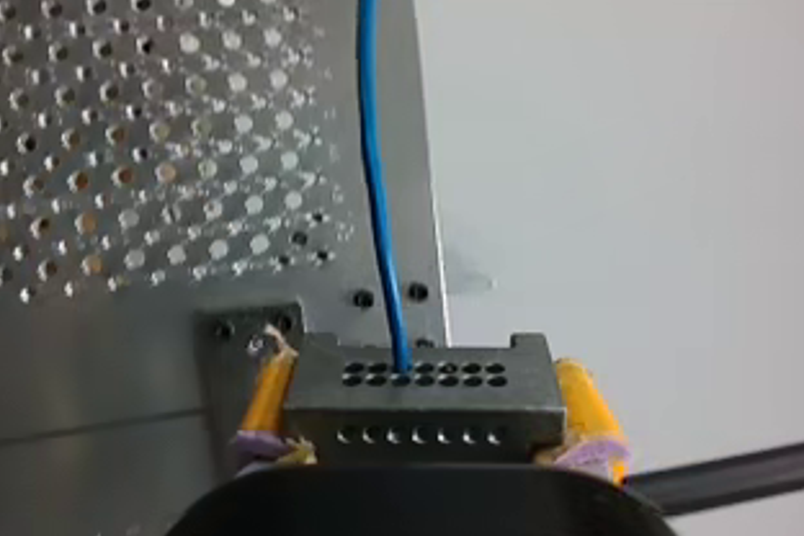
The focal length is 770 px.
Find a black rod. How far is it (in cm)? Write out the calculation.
Pixel: (725, 483)
Opposite edges: (790, 447), (798, 487)
Size in pixels = sqrt((798 - 790)^2 + (487 - 447)^2) = 41 px
True size: about 2.5 cm
Depth = focal length * true size / size in pixels = 770 * 2.5 / 41 = 47.0 cm
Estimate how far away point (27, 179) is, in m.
0.369
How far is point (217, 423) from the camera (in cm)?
39.3
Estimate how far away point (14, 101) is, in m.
0.366
